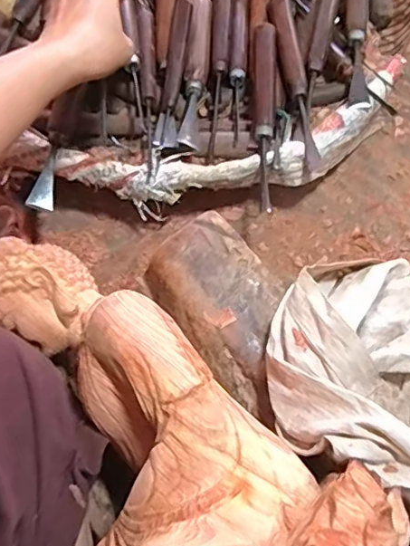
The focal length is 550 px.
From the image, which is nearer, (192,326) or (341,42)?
(192,326)

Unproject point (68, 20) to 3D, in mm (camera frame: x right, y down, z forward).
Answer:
(-99, -183, 403)

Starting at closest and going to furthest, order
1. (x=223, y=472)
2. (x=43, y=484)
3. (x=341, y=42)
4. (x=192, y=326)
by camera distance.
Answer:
(x=223, y=472) → (x=43, y=484) → (x=192, y=326) → (x=341, y=42)

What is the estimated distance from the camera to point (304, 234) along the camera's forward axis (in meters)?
0.535

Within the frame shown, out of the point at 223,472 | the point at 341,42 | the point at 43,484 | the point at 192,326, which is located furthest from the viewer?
the point at 341,42

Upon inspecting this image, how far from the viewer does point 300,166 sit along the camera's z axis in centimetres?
49.5

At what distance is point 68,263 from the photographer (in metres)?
0.384

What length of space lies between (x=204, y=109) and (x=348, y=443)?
350 mm

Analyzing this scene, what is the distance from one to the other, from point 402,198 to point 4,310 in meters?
0.384

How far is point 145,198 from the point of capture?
1.632ft

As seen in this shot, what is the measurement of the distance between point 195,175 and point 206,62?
114 mm

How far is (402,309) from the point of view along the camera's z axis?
39.2cm

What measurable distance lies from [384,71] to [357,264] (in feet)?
0.677

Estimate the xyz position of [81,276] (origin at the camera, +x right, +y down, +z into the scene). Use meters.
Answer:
(-0.086, 0.002, 0.386)

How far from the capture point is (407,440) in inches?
12.42

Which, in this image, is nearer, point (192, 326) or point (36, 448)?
point (36, 448)

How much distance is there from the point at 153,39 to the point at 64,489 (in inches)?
16.14

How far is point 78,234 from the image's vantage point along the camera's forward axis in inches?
21.37

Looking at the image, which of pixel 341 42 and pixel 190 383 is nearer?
pixel 190 383

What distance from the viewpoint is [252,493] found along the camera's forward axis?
273 mm

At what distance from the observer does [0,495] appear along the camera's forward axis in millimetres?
280

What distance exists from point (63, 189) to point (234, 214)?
0.562ft

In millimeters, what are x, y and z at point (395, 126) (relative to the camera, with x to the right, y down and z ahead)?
(197, -151, 570)
